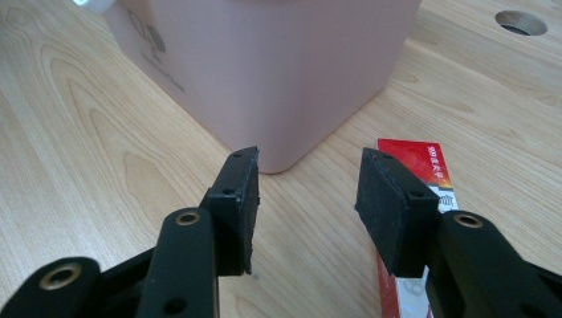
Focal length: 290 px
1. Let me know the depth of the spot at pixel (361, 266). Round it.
around 0.16 metres
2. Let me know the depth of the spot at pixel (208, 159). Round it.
around 0.20 metres
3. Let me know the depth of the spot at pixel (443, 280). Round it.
around 0.07 metres
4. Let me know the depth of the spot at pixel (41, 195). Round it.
around 0.18 metres
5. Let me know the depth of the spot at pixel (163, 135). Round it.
around 0.21 metres
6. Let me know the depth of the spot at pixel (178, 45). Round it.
around 0.15 metres
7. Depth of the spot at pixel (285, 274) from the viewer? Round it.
around 0.16 metres
